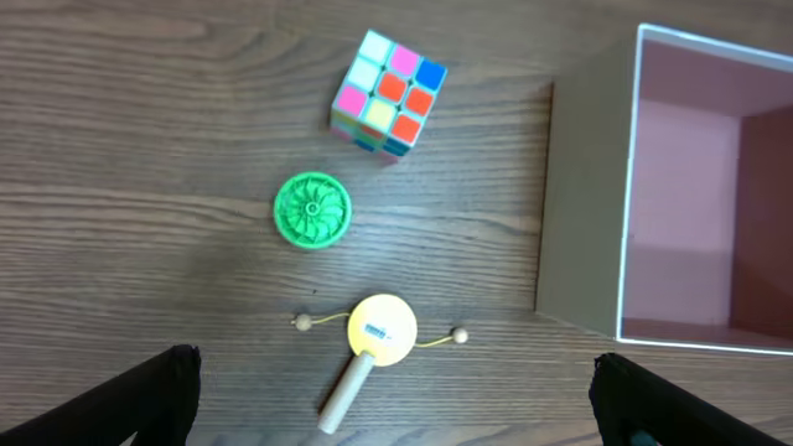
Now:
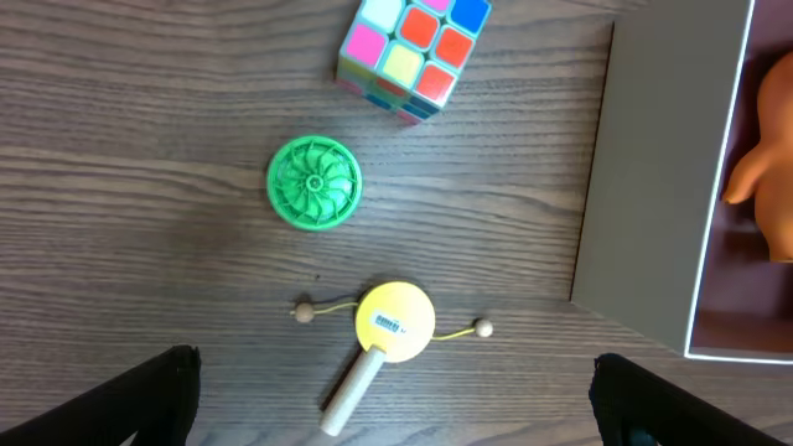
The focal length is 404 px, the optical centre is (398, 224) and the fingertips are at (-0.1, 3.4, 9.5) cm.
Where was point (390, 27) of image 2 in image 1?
[369, 87]
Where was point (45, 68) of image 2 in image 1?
[98, 124]
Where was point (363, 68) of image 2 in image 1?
[350, 118]
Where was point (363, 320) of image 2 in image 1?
[354, 328]
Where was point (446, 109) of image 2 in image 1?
[419, 150]
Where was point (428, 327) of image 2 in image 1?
[410, 334]
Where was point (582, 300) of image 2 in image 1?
[544, 308]
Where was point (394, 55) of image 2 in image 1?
[373, 107]
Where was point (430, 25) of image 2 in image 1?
[400, 85]
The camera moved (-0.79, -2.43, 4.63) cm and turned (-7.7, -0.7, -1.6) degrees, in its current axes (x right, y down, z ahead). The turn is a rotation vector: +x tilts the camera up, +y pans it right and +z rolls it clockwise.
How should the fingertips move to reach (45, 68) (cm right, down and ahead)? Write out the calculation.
In image 1: (98, 124)
Lens distortion: small
With the camera's turn undone = (98, 124) rotated by (7.7, 0.7, 1.6) degrees = (96, 56)
Parallax in x = 96 − 45 = 51 px
Pixels from centre = 96 − 398 = -302 px
Depth = (focal length × move right − pixels from centre × move ahead) / parallax = (404 × (-0.79) − (-302) × 4.63) / 51 = (-319.16 − (-1398.26)) / 51 = 1079.1 / 51 = 21.2 cm
Right of the camera ≈ -18.8 cm
Down from the camera ≈ -8.3 cm
From the fingertips = (right, down, depth) − fingertips = (-18.8, -8.3, 21.2) − (-0.1, 3.4, 9.5) = (-18.7, -11.7, 11.7) cm
Would closing now pinch that exact spot? no
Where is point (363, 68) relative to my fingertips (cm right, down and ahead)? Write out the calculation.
In image 1: (350, 118)
Lens distortion: small, but the shift is too small to rely on once the turn is undone
Estimated depth ≈ 18.8 cm
Right of the camera = (x − centre x) × depth / focal length = (363 − 398) × 18.8 / 404 = -1.6 cm
Down from the camera = (y − centre y) × depth / focal length = (68 − 224) × 18.8 / 404 = -7.3 cm
From the fingertips = (right, down, depth) − fingertips = (-1.6, -7.3, 18.8) − (-0.1, 3.4, 9.5) = (-1.5, -10.7, 9.3) cm
Would closing now pinch that exact spot? no
